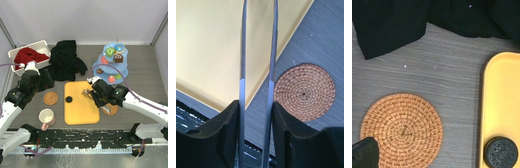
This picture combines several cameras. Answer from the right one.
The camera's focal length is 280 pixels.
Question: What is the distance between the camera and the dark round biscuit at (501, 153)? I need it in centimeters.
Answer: I'd say 34.2 centimeters.

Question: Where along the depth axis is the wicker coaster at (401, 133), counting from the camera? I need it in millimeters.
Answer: Looks like 329 millimeters.

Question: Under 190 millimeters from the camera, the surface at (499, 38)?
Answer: No

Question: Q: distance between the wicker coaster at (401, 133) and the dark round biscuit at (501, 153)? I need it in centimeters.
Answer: That's roughly 12.7 centimeters.

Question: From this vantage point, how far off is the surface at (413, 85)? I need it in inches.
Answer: It's about 13.6 inches away.

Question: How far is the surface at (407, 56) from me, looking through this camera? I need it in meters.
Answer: 0.348 meters or so.

